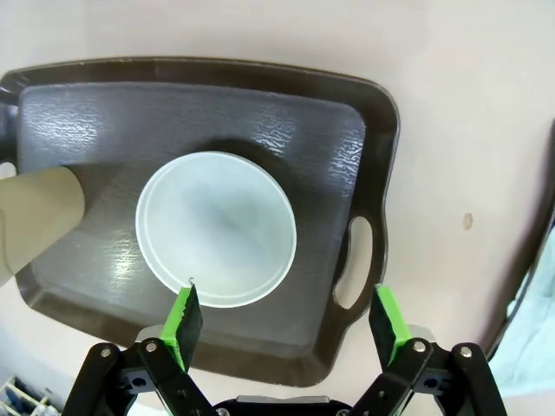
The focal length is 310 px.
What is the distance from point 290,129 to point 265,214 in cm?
6.9

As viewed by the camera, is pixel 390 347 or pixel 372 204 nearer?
pixel 390 347

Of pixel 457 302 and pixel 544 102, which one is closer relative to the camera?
pixel 544 102

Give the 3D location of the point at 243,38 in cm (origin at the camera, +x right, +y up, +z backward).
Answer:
(-3.0, 13.6, -21.7)

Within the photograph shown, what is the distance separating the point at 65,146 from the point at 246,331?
260mm

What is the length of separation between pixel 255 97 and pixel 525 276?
303mm

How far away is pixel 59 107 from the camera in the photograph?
0.241 metres

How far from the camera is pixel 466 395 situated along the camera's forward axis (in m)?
0.074

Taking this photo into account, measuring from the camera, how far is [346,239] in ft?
0.857

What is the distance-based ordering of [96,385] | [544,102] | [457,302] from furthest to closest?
[457,302] > [544,102] > [96,385]

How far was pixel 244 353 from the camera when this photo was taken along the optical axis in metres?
0.310

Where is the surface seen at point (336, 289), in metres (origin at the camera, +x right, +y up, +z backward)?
(0.050, -0.068, -0.279)

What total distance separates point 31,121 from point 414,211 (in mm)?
389

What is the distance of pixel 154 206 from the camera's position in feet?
0.725

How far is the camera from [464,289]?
0.896ft

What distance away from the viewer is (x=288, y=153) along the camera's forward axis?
0.796 ft

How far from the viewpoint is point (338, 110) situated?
0.750 feet

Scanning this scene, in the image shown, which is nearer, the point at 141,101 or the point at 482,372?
the point at 482,372

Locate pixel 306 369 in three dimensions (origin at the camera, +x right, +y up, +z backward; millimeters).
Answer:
(26, -161, -299)

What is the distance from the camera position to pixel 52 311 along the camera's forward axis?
0.303m

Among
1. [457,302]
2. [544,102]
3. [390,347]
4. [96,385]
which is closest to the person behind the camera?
[96,385]

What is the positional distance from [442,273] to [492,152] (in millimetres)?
121

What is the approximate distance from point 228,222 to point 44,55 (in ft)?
0.857
